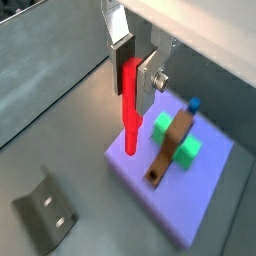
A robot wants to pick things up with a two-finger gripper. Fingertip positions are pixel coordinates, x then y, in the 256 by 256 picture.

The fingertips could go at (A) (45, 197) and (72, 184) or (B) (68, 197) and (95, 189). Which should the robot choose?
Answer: A

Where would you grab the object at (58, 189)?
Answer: [[55, 200], [66, 187]]

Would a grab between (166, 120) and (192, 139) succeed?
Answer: Yes

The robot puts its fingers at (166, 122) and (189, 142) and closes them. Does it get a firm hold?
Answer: Yes

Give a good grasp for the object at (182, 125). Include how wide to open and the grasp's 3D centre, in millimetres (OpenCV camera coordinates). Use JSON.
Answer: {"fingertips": [[158, 135], [179, 155]], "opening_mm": 54, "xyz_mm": [92, 28, 328]}

